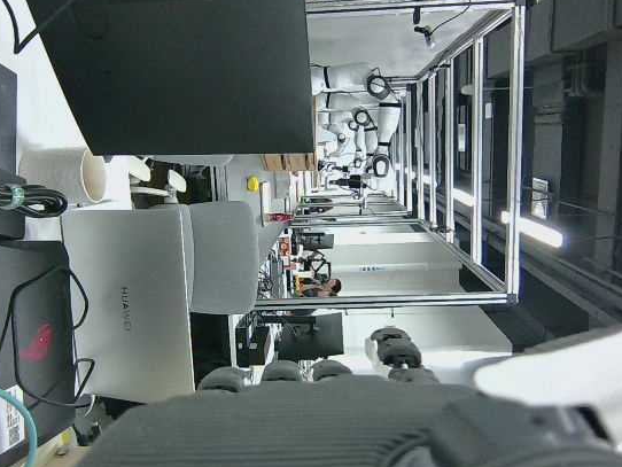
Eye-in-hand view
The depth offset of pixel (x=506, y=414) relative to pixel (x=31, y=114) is -27 inches.
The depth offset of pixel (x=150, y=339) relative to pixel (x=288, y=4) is 9 inches.
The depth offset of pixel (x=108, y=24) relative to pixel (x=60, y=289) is -5 inches.
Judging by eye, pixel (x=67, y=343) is 30 inches from the camera.
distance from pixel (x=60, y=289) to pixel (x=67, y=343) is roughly 3 inches
